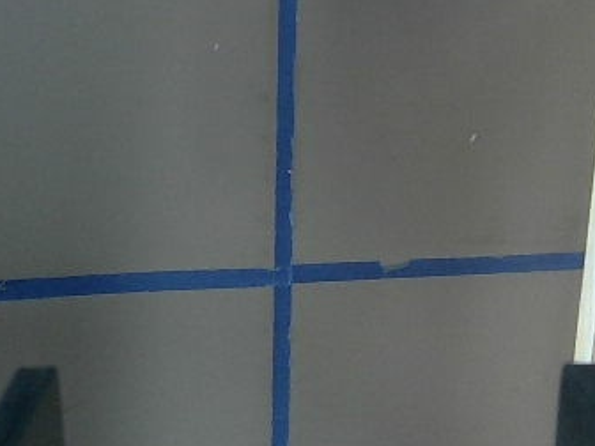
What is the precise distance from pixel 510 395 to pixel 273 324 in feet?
0.48

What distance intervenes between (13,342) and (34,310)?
18 millimetres

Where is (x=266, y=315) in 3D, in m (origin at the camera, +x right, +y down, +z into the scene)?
(-0.016, 0.048, 0.429)

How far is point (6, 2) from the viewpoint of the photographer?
0.38m

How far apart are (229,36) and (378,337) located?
0.579 ft

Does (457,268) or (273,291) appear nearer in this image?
(273,291)

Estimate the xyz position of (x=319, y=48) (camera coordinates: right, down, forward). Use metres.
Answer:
(0.011, -0.089, 0.421)

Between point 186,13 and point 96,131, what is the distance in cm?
7.3

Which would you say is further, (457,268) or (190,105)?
(457,268)

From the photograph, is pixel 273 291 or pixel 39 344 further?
pixel 273 291

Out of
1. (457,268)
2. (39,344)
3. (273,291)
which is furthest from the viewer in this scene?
(457,268)

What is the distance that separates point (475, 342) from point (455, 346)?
12 millimetres

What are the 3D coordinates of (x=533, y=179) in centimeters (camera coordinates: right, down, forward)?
(13.0, -2.4, 46.4)

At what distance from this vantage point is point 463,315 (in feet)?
1.51

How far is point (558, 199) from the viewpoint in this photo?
47.0 cm

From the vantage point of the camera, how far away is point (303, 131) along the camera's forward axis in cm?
42.3

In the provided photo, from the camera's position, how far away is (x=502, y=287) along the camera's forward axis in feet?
1.53

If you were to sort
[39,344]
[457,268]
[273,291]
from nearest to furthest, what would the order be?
[39,344] → [273,291] → [457,268]

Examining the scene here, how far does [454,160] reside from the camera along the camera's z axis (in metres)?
0.45

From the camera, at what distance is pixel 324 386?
0.44 meters

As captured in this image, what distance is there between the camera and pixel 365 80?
43.0cm

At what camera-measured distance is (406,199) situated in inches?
17.47

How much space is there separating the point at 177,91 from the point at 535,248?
0.712ft
